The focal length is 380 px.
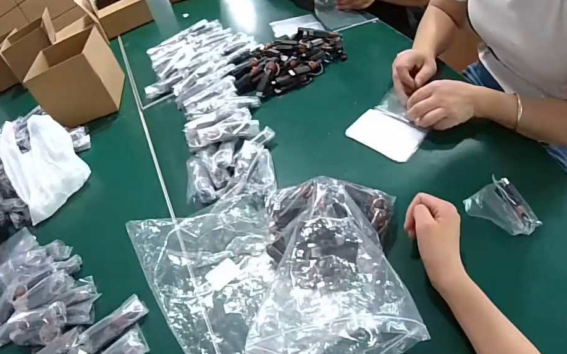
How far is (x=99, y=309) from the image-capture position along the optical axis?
0.448 meters

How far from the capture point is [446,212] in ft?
1.335

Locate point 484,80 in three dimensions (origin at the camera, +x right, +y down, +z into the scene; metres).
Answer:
(0.438, -0.221, 0.720)

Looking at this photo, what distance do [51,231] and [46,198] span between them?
0.060 m

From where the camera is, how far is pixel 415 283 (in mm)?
415

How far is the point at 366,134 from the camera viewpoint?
58.9 cm

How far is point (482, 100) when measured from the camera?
533 millimetres

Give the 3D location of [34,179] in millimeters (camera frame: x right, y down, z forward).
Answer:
(-447, -11, 584)

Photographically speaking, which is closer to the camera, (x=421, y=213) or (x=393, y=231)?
(x=421, y=213)

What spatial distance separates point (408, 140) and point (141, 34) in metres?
0.903

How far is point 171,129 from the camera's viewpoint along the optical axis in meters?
0.682

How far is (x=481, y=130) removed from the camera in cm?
57.3

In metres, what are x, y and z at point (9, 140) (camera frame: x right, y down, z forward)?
(-0.499, -0.089, 0.571)

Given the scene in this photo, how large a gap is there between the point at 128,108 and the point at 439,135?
0.616m

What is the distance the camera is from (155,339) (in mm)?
411

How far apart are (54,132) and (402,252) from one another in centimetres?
61.8

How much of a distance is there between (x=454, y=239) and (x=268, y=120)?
0.378m

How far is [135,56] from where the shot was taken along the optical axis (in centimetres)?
98.3

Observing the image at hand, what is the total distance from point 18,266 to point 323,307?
454 mm
